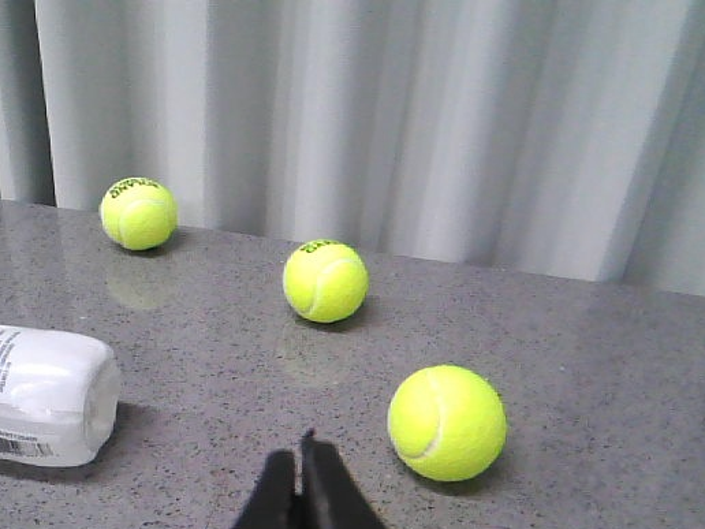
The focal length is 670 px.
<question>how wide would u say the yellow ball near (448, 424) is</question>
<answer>6.6 centimeters</answer>
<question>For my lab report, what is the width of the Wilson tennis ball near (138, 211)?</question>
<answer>6.8 centimeters</answer>
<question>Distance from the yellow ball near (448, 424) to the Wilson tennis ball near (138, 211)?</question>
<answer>35.4 centimeters</answer>
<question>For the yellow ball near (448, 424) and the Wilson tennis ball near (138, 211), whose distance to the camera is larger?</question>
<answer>the Wilson tennis ball</answer>
